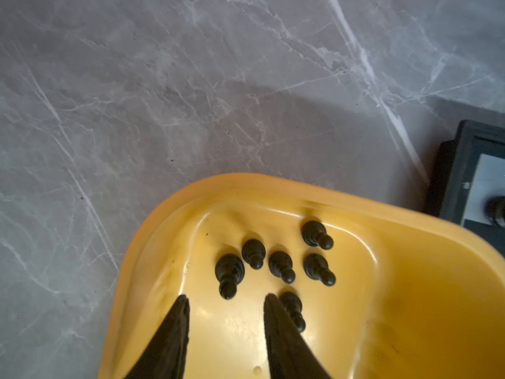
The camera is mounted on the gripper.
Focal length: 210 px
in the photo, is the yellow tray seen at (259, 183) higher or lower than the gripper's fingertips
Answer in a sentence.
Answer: The yellow tray seen at (259, 183) is higher in the photo.
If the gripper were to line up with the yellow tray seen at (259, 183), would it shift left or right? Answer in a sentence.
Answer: Relative to the end effector, the yellow tray seen at (259, 183) falls on the right.
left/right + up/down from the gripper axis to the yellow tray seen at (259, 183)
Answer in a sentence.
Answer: The in-plane displacement from the gripper axis to the yellow tray seen at (259, 183) amounts to 1.3 cm to the right and 5.2 cm up.
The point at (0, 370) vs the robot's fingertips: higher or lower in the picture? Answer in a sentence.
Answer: In the picture, the point at (0, 370) appears lower than the robot's fingertips.
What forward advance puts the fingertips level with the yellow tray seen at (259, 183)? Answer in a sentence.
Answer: Depth-wise, along the approach, the yellow tray seen at (259, 183) lies in front of the fingers by 1.0 cm.
